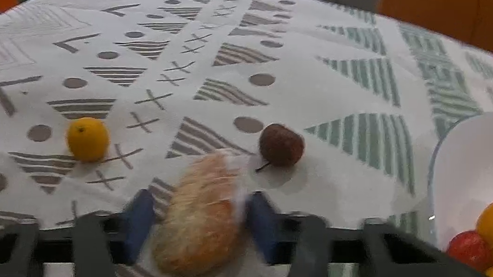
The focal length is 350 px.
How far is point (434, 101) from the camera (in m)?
0.238
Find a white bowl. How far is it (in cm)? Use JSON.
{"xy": [473, 153], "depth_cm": 15.8}
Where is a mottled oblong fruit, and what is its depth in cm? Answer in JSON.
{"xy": [200, 230], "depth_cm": 12.1}
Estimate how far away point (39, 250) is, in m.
0.078
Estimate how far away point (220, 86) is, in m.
0.243
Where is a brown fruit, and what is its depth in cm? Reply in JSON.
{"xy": [282, 144], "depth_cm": 18.4}
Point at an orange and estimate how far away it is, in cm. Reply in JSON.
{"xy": [87, 138], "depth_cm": 18.5}
